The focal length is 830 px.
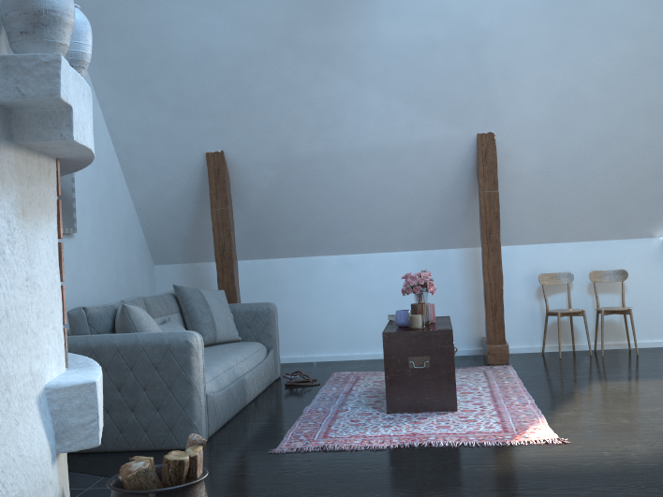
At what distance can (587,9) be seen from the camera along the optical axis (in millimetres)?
5848

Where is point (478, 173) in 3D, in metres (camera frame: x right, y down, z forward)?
(1.19, -0.60, 6.64)

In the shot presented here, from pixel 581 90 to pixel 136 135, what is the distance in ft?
11.7

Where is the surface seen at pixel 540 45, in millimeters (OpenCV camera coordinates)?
(1547, -1501, 6054)

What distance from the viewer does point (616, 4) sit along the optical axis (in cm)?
581

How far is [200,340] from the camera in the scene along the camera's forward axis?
14.9 feet

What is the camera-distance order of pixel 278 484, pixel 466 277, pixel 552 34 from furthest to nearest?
pixel 466 277
pixel 552 34
pixel 278 484

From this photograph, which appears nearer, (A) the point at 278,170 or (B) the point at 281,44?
(B) the point at 281,44

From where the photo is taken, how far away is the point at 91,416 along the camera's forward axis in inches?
101

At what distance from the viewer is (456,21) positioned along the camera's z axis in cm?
597

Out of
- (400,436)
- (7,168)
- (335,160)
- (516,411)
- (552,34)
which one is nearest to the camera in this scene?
(7,168)

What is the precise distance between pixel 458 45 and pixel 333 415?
2867mm

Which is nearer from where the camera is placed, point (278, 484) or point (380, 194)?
point (278, 484)

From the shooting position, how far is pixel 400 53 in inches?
243

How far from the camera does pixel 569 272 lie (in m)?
7.20

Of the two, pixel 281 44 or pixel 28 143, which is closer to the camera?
pixel 28 143

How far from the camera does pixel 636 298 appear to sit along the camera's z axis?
720 centimetres

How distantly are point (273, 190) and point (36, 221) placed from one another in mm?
4555

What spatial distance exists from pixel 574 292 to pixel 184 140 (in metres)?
3.61

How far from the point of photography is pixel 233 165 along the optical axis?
6933mm

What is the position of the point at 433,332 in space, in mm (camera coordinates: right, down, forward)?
(611, 505, 4999)

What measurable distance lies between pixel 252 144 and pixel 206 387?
8.46 ft

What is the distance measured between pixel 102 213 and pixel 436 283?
9.61ft
